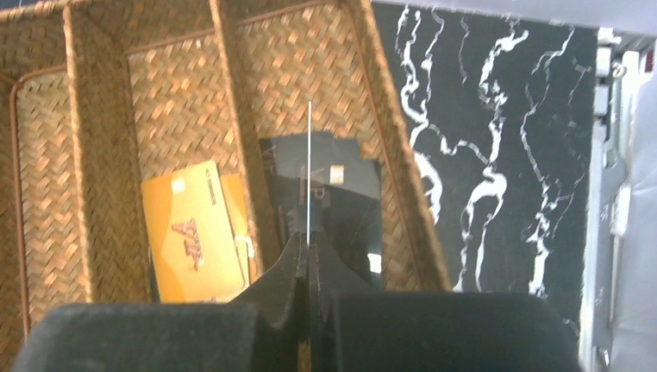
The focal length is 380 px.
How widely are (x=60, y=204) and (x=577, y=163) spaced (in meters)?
0.336

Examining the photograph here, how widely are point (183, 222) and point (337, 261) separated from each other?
16.0 centimetres

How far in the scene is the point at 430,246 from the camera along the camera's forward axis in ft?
0.553

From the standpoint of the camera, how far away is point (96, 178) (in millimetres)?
197

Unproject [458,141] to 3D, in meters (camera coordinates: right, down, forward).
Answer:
(0.084, -0.028, 0.245)

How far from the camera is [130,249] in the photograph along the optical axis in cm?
21.6

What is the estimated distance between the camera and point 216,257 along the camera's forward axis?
22.9 centimetres

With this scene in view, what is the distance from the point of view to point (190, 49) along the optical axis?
10.33 inches

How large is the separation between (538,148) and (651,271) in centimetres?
10.2

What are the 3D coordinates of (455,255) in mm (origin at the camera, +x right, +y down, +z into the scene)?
(77, 42, 231)

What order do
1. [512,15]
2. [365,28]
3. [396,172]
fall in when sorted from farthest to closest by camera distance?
[512,15], [396,172], [365,28]

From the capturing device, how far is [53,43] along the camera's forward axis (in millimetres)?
238

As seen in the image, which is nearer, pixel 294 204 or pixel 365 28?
pixel 365 28

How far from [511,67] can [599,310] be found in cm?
17.2

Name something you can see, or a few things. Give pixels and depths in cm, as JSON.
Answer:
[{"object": "edge-on card", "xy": [309, 166], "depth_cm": 23.9}, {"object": "basket", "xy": [180, 92], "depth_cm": 25.6}]

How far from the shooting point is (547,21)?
0.259 m

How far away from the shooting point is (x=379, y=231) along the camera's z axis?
230mm

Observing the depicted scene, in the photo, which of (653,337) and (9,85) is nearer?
(653,337)
